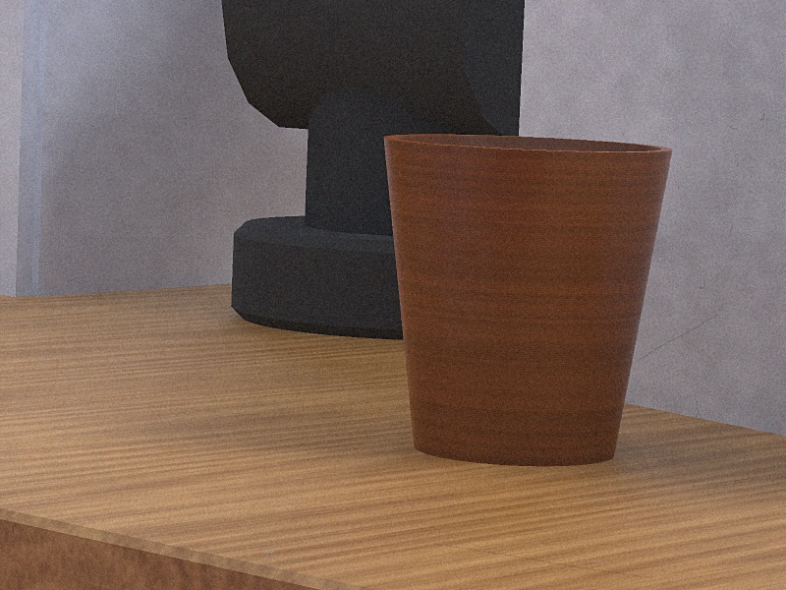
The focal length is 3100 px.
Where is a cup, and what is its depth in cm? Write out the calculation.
Location: (521, 289)
Edge pixels: (399, 295), (641, 306)
Size in pixels = √((641 - 399)² + (306 - 295)²) = 242 px
Real size ≈ 6.5 cm
Depth = focal length × real size / size in pixels = 3100 × 6.5 / 242 = 83.3 cm
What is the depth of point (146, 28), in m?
1.229
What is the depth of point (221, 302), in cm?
120.3
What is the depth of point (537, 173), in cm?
79.5
